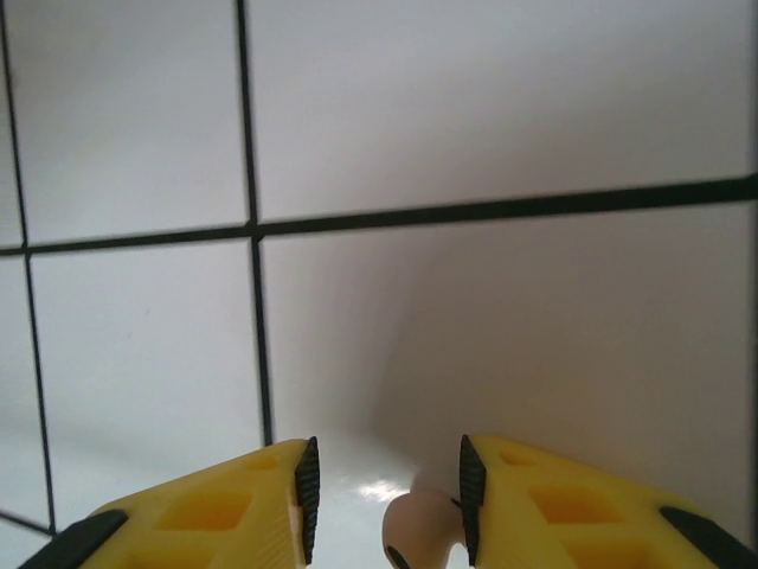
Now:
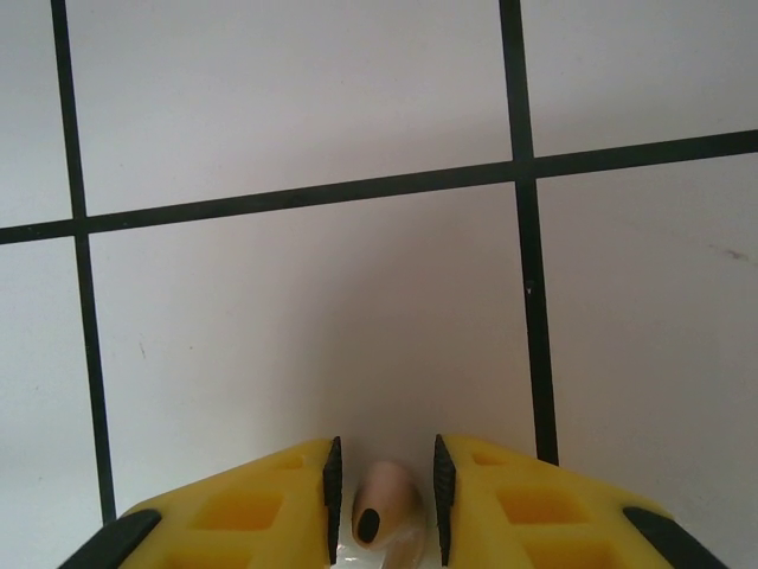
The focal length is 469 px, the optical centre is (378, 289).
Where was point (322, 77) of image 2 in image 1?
[507, 78]
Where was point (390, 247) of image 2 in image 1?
[576, 273]
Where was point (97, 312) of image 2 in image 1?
[267, 314]
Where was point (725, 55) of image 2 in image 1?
out of view
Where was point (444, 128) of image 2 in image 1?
[657, 136]
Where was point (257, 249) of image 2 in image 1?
[424, 265]
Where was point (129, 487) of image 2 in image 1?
hidden
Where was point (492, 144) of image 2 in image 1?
[722, 155]
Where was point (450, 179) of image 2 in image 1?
[660, 198]
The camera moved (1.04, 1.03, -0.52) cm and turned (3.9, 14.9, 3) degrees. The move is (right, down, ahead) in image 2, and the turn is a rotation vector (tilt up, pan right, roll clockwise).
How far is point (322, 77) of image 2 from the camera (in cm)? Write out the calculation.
Same point in image 1: (507, 78)
Lens distortion: small
Without the rotation = (507, 78) rotated by (-3.9, -14.9, -3) degrees = (371, 119)
Disparity in x = 371 − 322 = 49 px
Pixels from centre = 371 − 378 = -7 px
Depth = (focal length × move right − pixels from centre × move ahead) / disparity = (469 × 1.04 − (-7) × (-0.52)) / 49 = (487.76 − 3.64) / 49 = 484.12 / 49 = 9.9 cm
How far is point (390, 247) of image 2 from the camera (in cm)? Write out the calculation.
Same point in image 1: (576, 273)
Lens distortion: small
Without the rotation = (576, 273) rotated by (-3.9, -14.9, -3) degrees = (444, 299)
Disparity in x = 444 − 390 = 54 px
Pixels from centre = 444 − 378 = 66 px
Depth = (focal length × move right − pixels from centre × move ahead) / disparity = (469 × 1.04 − 66 × (-0.52)) / 54 = (487.76 − (-34.32)) / 54 = 522.08 / 54 = 9.7 cm
